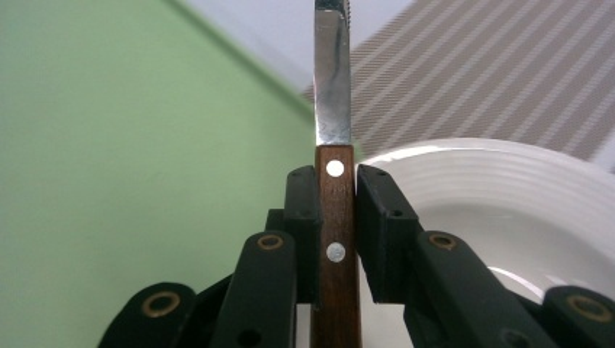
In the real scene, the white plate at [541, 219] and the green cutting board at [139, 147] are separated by 22.5 centimetres, point to point.
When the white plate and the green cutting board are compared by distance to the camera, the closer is the white plate.
